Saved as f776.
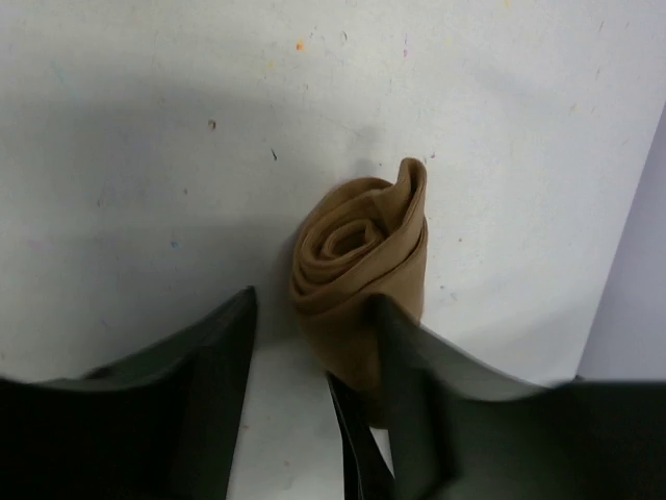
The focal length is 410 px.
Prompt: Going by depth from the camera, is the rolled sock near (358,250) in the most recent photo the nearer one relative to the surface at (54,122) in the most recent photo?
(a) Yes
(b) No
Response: (b) No

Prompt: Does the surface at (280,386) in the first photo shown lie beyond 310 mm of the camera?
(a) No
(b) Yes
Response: (a) No

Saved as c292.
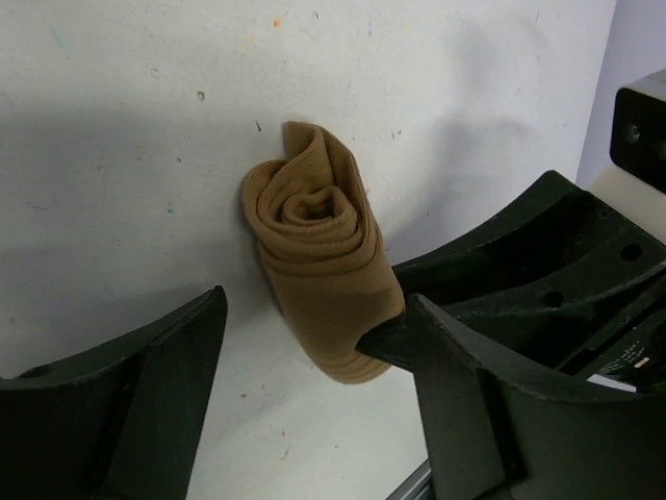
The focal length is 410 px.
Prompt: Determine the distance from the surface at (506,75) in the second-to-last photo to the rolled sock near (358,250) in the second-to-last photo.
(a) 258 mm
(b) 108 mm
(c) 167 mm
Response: (c) 167 mm

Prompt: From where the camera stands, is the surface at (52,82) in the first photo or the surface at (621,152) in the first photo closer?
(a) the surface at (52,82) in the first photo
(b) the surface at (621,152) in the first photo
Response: (a) the surface at (52,82) in the first photo

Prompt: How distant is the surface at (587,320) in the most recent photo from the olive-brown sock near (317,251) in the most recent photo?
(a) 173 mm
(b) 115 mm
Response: (b) 115 mm

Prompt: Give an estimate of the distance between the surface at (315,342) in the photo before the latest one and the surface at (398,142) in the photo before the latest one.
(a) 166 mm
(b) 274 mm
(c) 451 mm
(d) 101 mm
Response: (d) 101 mm

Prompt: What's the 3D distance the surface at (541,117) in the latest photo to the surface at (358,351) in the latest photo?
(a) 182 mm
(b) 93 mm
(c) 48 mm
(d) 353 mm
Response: (d) 353 mm

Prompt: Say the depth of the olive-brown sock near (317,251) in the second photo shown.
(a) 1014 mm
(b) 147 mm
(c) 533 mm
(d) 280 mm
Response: (b) 147 mm

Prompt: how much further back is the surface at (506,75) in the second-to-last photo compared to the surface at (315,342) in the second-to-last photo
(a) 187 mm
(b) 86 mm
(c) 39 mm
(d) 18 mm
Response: (b) 86 mm

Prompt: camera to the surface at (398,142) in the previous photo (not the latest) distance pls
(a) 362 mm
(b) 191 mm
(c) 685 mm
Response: (b) 191 mm

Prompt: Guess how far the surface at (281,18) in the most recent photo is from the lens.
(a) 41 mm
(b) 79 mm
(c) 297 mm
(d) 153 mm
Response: (d) 153 mm

